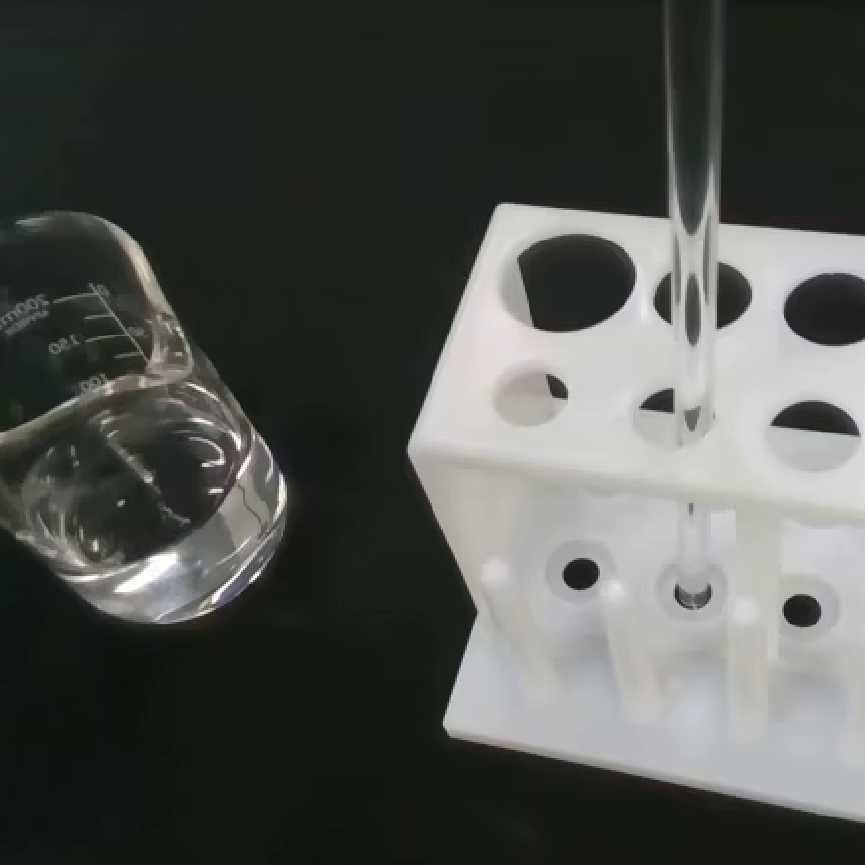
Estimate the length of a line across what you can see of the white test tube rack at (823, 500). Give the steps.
Physical span ≈ 13.3 cm
Opposite edges: (797, 807), (846, 235)
Apparent span = √((846 - 797)² + (807 - 235)²) = 574 px
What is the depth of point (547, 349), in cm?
26.0
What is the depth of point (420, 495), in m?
0.350
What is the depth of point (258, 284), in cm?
40.3
